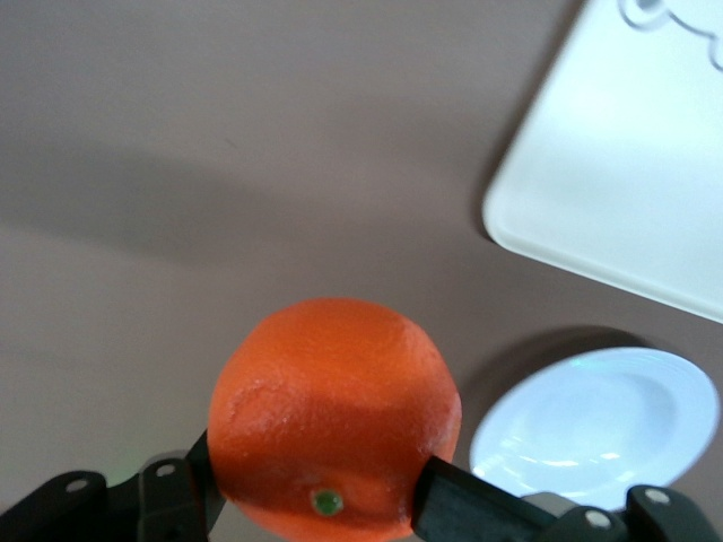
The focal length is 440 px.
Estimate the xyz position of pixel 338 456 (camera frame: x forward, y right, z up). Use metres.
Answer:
(0.111, -0.007, -0.046)

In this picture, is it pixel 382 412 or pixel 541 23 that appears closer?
pixel 382 412

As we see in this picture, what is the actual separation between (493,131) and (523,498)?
239mm

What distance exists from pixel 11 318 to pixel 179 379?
0.132 m

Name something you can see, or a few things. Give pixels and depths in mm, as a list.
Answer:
- tray (633, 169): 302 mm
- orange (334, 417): 110 mm
- plate (599, 427): 419 mm

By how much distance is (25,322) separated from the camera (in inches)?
13.27

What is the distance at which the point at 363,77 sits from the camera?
26.9 cm

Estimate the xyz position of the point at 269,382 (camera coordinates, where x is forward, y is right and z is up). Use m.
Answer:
(0.114, -0.025, -0.028)

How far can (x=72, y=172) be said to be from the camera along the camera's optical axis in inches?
11.24

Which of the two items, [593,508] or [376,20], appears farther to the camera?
[376,20]

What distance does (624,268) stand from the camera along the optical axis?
13.44 inches

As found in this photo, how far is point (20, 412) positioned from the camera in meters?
0.380

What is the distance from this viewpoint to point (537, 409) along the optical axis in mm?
404

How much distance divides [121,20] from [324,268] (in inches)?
7.69

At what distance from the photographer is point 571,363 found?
367 mm

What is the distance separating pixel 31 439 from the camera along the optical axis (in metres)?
0.395

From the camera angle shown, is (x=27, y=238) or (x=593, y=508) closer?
(x=593, y=508)

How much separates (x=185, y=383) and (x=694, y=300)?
43.5 cm
